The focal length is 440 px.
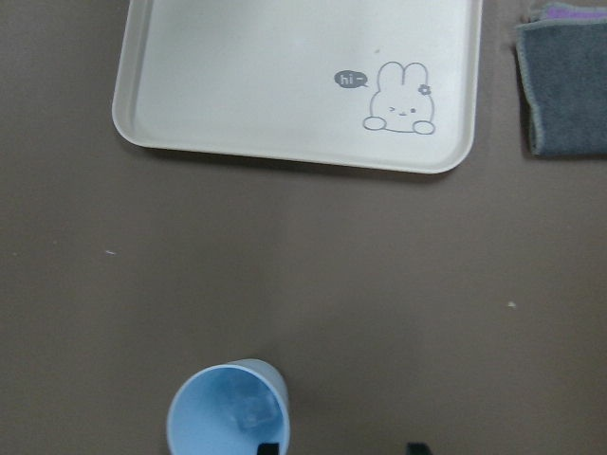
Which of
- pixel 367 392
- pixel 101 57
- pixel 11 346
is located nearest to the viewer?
pixel 367 392

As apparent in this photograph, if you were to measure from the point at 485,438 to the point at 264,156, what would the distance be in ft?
0.932

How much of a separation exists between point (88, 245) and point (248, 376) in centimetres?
18.0

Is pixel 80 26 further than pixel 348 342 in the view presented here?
Yes

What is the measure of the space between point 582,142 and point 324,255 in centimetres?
22.5

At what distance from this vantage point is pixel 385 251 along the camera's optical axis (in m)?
0.362

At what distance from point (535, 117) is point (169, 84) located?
0.313 meters

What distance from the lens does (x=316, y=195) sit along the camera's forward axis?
37.3cm

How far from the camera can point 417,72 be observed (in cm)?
37.9

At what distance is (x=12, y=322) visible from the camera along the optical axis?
37.8 centimetres

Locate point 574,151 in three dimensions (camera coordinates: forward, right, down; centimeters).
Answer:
(35.1, 21.6, -6.0)

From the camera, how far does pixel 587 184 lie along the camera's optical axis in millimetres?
356

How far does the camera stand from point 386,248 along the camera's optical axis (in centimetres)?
36.2

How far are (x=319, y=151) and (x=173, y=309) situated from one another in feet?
0.599

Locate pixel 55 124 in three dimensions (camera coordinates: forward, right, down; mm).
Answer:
(400, -228, -93)

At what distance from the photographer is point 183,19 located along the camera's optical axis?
0.402m

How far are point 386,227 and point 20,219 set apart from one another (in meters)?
0.323

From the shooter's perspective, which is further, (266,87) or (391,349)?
(266,87)

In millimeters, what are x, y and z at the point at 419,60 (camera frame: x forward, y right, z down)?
(380, 100, -144)

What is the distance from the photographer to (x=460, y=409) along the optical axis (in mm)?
341

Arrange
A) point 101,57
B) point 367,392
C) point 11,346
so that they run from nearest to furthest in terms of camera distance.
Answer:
point 367,392
point 11,346
point 101,57

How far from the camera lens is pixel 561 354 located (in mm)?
341

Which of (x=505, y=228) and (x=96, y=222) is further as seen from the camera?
(x=96, y=222)
